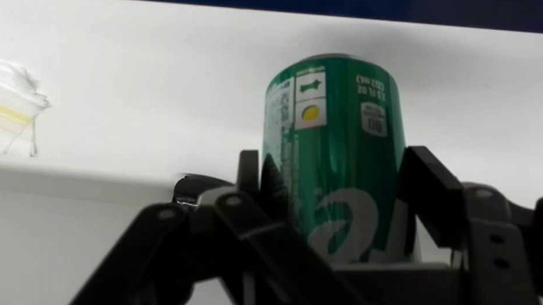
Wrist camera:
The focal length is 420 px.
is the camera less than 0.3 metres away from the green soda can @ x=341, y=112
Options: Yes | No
Yes
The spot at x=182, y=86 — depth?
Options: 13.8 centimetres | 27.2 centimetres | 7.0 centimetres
27.2 centimetres
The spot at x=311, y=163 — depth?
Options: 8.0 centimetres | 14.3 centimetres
14.3 centimetres
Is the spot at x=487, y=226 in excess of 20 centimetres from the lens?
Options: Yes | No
No
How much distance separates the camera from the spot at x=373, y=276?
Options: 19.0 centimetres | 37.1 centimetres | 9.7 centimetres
9.7 centimetres
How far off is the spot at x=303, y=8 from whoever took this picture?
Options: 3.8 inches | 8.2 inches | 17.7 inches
8.2 inches
